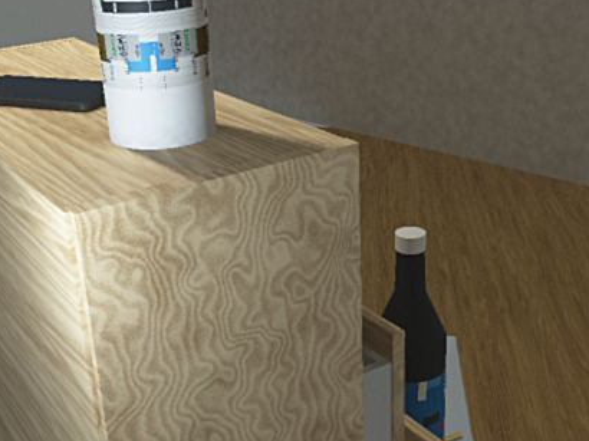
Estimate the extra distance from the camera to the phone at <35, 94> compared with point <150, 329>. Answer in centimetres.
18.6

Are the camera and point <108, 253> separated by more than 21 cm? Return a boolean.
True

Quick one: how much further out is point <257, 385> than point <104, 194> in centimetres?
8.3

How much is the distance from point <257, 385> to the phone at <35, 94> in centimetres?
31.3

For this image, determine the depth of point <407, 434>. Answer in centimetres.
85.0

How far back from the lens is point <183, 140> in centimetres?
60.8

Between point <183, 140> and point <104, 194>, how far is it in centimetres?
9.7

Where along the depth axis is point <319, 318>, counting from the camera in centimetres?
62.3

